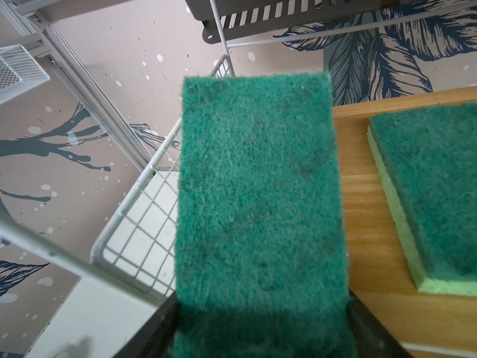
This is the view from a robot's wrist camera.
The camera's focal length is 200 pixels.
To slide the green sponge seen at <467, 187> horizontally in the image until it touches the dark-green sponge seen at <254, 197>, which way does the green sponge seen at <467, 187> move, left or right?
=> left
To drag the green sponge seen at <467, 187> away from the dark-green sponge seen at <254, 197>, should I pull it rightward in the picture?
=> yes
